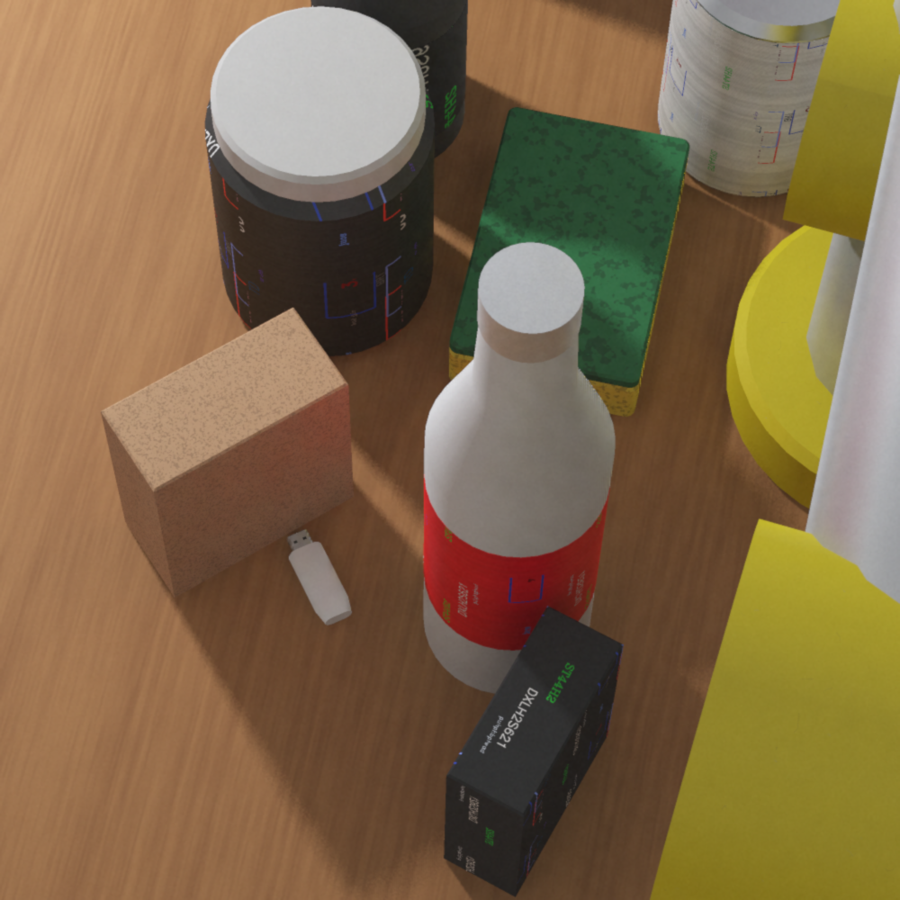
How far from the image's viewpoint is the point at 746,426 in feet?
3.196

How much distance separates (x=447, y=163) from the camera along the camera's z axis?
3.429ft

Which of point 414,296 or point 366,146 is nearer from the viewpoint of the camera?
point 366,146

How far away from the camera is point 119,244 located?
1.026m

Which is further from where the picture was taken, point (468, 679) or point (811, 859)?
point (468, 679)

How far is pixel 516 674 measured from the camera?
856 millimetres

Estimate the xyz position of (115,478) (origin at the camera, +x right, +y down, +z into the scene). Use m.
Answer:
(-0.118, 0.010, 0.939)

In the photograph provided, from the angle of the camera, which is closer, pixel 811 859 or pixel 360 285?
pixel 811 859

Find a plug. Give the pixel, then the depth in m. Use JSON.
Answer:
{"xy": [319, 578], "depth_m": 0.954}

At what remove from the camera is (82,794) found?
923 mm

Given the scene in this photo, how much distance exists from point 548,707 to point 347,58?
239mm

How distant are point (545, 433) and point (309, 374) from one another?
13.3 cm

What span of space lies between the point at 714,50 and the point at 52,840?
1.206 feet

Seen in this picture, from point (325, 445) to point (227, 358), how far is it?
50 mm

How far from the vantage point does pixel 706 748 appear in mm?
586

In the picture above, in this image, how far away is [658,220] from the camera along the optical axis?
3.279 feet

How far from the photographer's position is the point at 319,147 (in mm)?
903

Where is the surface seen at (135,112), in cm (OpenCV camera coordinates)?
(-12.5, -13.4, 105.4)
